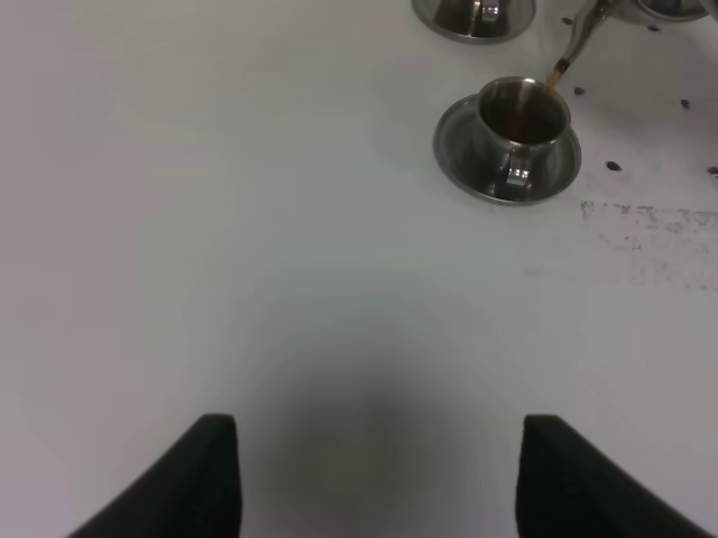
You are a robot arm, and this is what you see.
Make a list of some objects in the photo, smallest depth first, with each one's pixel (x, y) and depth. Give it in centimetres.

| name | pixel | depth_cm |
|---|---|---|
| metal cup | [518, 123] | 46.0 |
| metal saucer | [453, 133] | 48.2 |

